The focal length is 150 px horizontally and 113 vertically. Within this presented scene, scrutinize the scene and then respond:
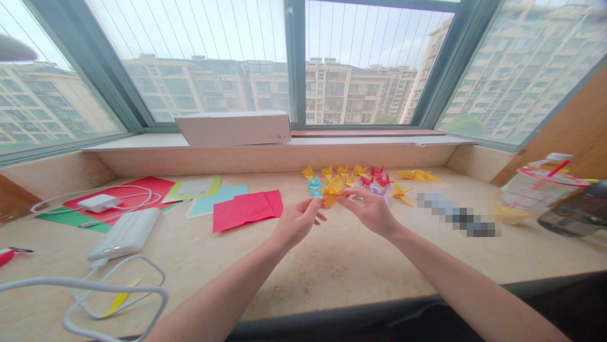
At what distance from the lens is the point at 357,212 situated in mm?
276

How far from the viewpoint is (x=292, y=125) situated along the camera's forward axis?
833mm

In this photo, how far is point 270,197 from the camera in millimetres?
498

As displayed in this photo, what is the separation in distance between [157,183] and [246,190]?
370 mm

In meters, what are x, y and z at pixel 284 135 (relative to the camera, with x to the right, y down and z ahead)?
(-0.069, -0.177, 0.561)

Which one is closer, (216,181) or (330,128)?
(216,181)

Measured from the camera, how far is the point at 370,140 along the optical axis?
0.679 meters

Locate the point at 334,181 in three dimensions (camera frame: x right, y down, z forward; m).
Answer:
(0.068, 0.030, 0.328)

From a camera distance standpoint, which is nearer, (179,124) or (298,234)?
(298,234)

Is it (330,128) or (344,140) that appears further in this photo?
(330,128)

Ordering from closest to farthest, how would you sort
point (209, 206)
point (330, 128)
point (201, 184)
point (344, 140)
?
point (209, 206) < point (201, 184) < point (344, 140) < point (330, 128)

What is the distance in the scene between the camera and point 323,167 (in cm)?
67.7

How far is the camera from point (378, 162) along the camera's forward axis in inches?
26.85

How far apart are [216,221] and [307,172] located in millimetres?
364

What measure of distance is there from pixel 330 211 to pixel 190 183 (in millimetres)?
530

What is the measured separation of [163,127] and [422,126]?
1.406 m

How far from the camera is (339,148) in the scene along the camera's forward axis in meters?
0.653

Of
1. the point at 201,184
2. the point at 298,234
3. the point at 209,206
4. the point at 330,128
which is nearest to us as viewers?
the point at 298,234

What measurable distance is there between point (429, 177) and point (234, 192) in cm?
75.2

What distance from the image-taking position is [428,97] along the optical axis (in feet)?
2.569

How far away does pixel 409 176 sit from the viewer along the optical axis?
0.608 meters

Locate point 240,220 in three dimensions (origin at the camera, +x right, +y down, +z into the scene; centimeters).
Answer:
(-15.9, 16.7, 39.7)

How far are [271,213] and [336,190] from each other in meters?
0.216
